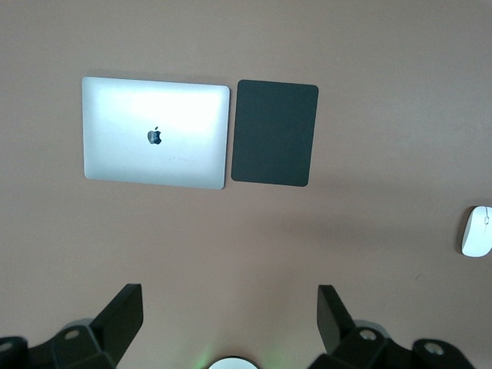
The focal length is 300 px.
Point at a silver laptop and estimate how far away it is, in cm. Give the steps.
Location: (152, 132)
Opposite edges: (83, 128), (226, 137)
Size in the image = √((226 - 83)² + (137 - 128)²) = 143 px
Physical size ≈ 30.6 cm
Depth = focal length × physical size / size in the image = 300 × 30.6 / 143 = 64.2 cm
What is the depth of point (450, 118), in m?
0.601
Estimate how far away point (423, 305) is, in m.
0.678
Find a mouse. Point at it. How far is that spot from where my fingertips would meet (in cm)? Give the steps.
Where the fingertips would meet: at (229, 300), depth ≈ 16.4 cm
Mouse: at (477, 238), depth ≈ 62.3 cm
Forward = object depth - fingertip depth = 62.3 - 16.4 = 45.9 cm
Right of the fingertips ≈ 49.4 cm
Down from the fingertips ≈ 4.5 cm
Total distance = √(forward² + right² + down²) = √(45.9² + 49.4² + 4.5²) = 67.6 cm
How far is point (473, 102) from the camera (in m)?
0.594
